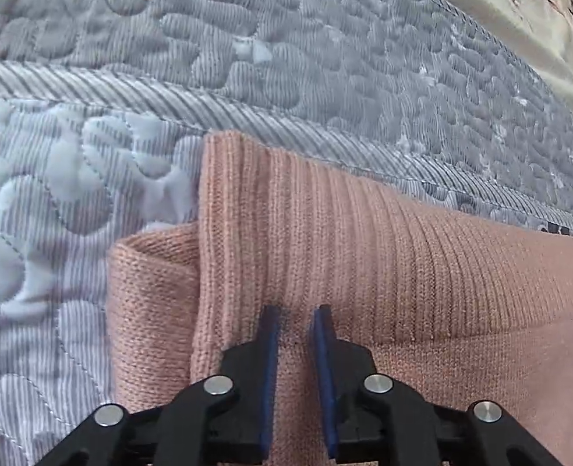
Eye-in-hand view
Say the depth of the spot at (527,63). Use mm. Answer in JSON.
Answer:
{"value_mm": 287}
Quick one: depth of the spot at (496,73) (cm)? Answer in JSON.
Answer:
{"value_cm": 25}
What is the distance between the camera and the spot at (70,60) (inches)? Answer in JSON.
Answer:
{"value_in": 4}
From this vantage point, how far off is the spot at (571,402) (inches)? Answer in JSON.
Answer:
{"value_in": 7}
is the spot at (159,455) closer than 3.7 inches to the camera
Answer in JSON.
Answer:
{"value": true}
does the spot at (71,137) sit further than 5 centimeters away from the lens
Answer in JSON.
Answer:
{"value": true}
